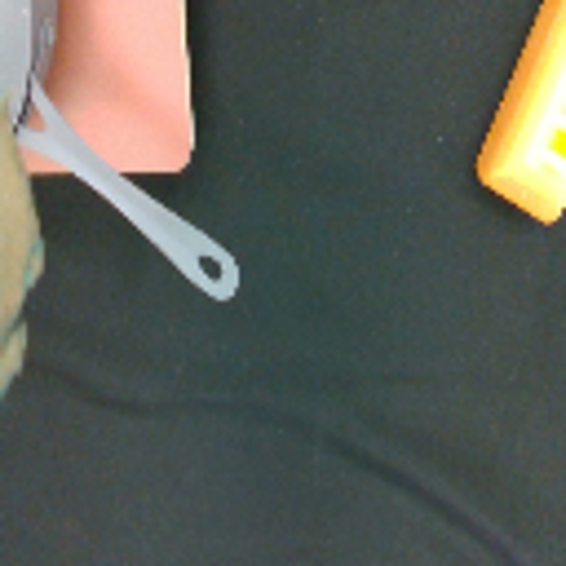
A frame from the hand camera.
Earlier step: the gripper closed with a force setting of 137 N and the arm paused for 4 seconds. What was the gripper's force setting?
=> The gripper's force setting was 137 N.
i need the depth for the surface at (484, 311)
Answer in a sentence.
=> The camera is 34.0 centimeters from the surface at (484, 311).
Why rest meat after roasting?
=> Resting lets the juices settle back through the meat so it stays moist when cut.
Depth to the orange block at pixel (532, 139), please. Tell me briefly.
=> 28.8 centimeters or so.
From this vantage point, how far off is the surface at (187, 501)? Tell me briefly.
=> Somewhere near 37.7 centimeters.
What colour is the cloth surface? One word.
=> Black
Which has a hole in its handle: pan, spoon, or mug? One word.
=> Pan
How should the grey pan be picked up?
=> Grip it firmly by its long handle and keep it level as you lift.
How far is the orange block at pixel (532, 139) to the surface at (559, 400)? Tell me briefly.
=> Around 14.4 centimeters.
